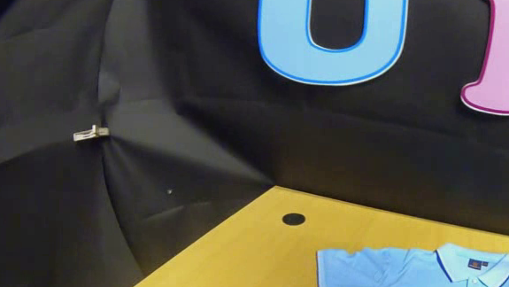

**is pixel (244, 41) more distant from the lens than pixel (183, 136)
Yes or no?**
no

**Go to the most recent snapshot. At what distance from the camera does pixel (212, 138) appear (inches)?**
27.9 inches

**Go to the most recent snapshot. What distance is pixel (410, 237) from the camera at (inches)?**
18.1 inches

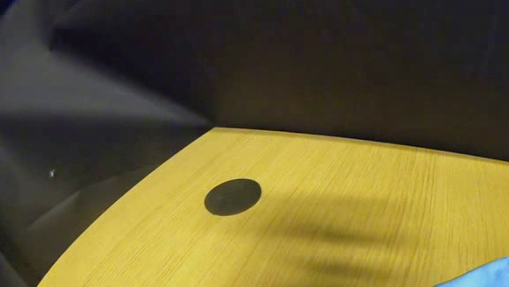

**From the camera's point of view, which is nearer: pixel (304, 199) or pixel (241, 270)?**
pixel (241, 270)

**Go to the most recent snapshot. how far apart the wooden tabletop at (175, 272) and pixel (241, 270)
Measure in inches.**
2.0 inches

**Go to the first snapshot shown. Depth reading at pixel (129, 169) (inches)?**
26.4 inches

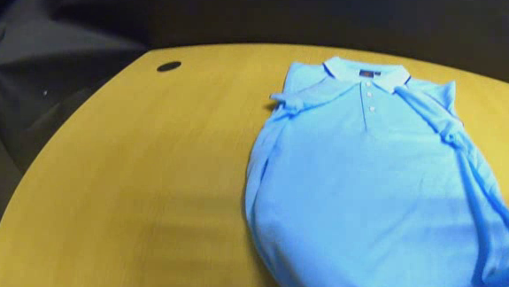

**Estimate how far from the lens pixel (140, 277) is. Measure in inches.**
8.7 inches

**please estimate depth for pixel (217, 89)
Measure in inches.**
18.3 inches

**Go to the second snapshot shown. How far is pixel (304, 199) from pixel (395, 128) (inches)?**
4.3 inches

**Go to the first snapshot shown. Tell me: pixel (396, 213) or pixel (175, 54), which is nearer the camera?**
pixel (396, 213)

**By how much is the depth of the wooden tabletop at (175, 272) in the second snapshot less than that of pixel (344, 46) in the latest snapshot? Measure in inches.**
15.4 inches

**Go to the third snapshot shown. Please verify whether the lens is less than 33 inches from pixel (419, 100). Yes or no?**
yes

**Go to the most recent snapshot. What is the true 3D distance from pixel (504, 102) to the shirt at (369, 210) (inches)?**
18.2 inches

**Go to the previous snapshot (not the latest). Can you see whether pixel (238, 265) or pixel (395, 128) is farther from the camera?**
pixel (395, 128)

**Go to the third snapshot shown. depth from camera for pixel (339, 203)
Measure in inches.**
10.1 inches

